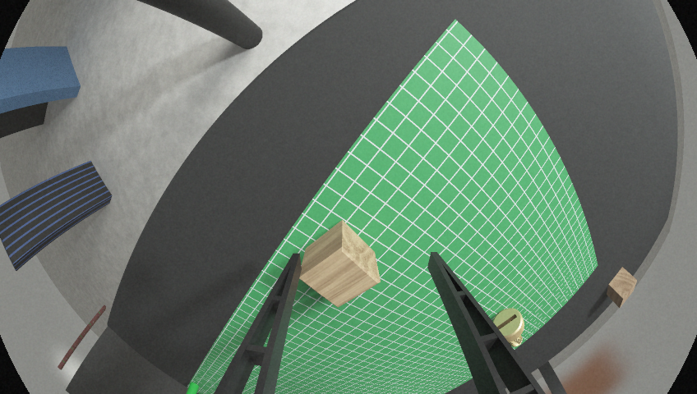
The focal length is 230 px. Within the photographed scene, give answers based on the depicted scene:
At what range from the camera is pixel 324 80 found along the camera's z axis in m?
0.102

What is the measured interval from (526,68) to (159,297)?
13.63 inches

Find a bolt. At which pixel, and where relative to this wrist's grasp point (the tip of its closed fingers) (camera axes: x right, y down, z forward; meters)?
(510, 325), offset (0.136, 0.084, 0.044)

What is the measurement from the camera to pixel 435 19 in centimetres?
8.9

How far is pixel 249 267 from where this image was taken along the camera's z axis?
0.142 m

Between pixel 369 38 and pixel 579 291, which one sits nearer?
pixel 369 38

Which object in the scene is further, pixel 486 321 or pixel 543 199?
pixel 543 199

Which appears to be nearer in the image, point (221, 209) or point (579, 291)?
point (221, 209)

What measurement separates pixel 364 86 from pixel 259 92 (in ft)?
0.172

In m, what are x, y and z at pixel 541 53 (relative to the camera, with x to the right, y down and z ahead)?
(0.122, -0.091, 0.091)

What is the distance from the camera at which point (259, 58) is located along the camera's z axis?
2.054 ft

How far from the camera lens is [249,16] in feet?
1.849

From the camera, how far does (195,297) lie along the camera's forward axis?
6.12 inches

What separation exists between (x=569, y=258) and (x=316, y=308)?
24.4 cm

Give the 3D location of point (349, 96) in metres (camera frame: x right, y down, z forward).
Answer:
(0.001, -0.048, 0.105)

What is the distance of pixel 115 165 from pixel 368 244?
4.283 feet

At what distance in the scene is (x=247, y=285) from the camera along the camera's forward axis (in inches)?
5.82

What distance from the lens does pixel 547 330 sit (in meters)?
0.205

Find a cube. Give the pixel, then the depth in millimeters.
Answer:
(339, 265), 105 millimeters
